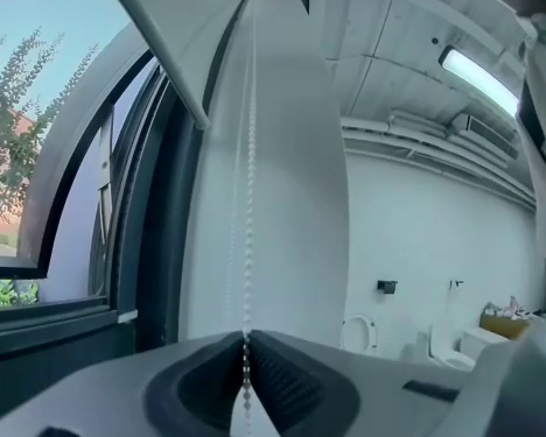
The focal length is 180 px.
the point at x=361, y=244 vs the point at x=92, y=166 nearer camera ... point at x=92, y=166
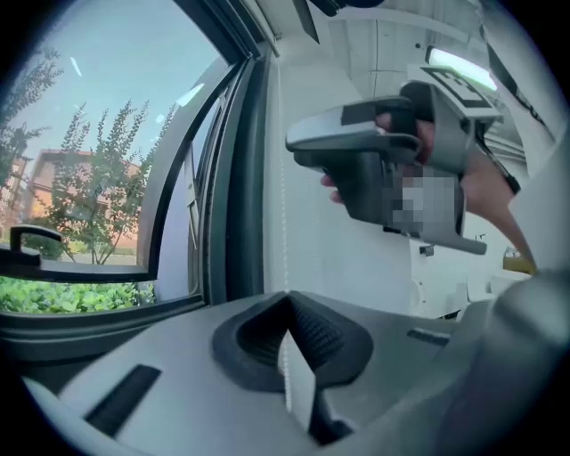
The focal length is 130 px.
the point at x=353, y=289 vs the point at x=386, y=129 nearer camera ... point at x=386, y=129
